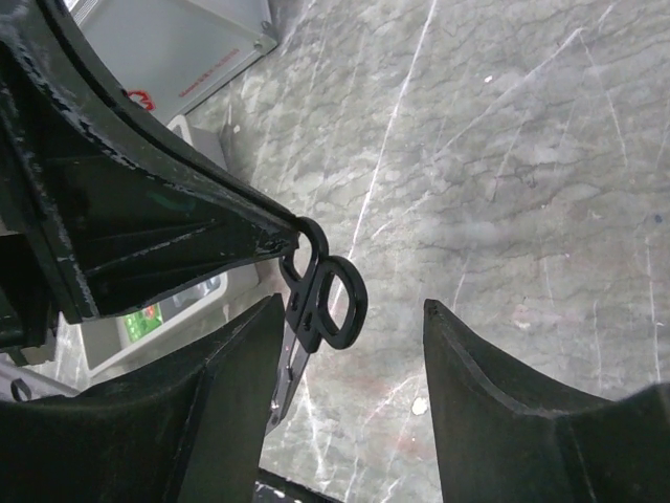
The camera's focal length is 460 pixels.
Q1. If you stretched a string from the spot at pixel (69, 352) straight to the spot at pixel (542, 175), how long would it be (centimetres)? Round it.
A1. Roughly 56 centimetres in a straight line.

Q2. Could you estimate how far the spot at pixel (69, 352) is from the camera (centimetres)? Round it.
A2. Estimated at 55 centimetres.

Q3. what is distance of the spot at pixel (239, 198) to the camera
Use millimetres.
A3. Close to 173 millimetres.

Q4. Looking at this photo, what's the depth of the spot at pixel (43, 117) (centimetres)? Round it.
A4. Somewhere near 12 centimetres.

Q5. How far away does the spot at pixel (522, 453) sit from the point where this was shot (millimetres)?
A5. 50 millimetres from the camera.

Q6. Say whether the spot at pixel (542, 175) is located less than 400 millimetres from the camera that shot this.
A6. Yes.

